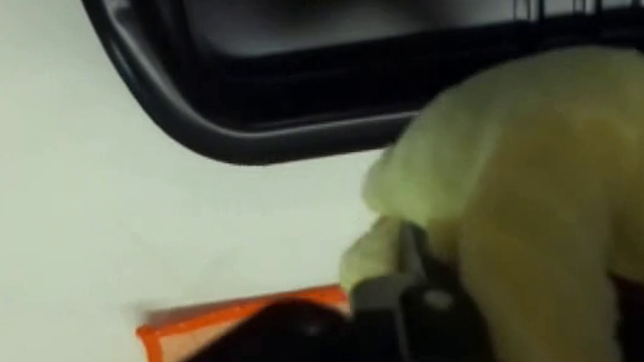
Compared with the banana plushy at (590, 159), is pixel (244, 283) closer to the camera? (yes/no)
No.
Compared with pixel (584, 29), is pixel (535, 110) closer to the camera? (yes/no)
Yes.
Compared with pixel (141, 245), is pixel (574, 137) closer to the camera? (yes/no)
Yes.
What's the straight distance from pixel (141, 245) over to the banana plushy at (590, 159) (cm)?
~19.1 cm
In the actual world, pixel (584, 29) is how far from pixel (282, 229) (cm)?
It's about 11.5 cm.
